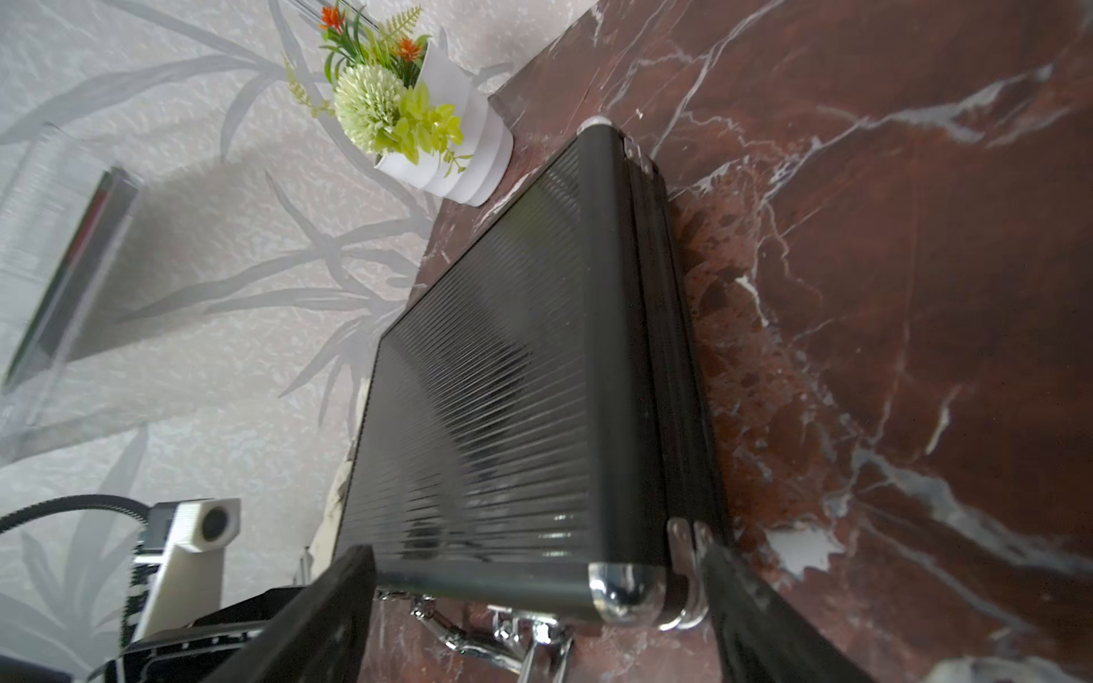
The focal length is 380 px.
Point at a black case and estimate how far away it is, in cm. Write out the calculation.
Location: (537, 444)
Edges: (520, 608), (594, 125)
Apparent span = sqrt((594 - 520)^2 + (608 - 125)^2) = 489 px
Real span: about 19.5 cm
Depth = focal length * real span / apparent span = 380 * 19.5 / 489 = 15.2 cm
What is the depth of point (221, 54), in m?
0.494
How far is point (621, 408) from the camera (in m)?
0.126
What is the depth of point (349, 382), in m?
0.627
